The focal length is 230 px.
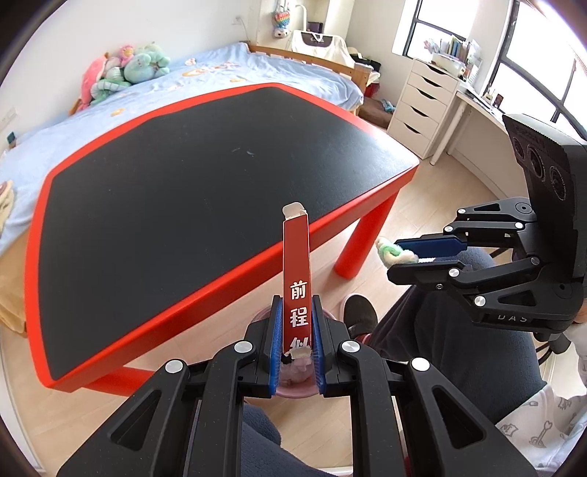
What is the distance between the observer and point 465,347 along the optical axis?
0.585 feet

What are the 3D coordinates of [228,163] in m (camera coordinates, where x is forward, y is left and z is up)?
(0.299, 0.097, 0.123)

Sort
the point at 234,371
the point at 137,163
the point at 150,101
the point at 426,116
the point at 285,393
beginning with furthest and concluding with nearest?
the point at 426,116 > the point at 150,101 > the point at 285,393 > the point at 137,163 > the point at 234,371

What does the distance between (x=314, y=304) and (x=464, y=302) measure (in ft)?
0.30

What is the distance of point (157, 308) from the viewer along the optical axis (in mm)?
176

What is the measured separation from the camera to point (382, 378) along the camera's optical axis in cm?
6.1

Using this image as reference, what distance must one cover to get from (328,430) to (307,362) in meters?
0.22

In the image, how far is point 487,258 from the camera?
21.0 cm

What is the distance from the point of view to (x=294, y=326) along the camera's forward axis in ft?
0.36

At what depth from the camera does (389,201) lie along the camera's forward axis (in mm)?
460

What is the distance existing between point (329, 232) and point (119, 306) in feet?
0.84

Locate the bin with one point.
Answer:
[294,391]

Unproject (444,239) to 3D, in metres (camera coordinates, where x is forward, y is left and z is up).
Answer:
(0.141, -0.109, 0.007)

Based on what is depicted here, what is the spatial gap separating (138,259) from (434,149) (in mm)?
1771

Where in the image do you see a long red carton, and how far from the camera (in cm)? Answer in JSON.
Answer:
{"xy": [296, 267], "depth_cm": 12.7}

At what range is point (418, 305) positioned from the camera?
10.79 inches

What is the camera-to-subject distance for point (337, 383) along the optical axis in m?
0.07

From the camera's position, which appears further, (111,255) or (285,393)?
(285,393)

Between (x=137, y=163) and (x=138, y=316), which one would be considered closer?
(x=138, y=316)
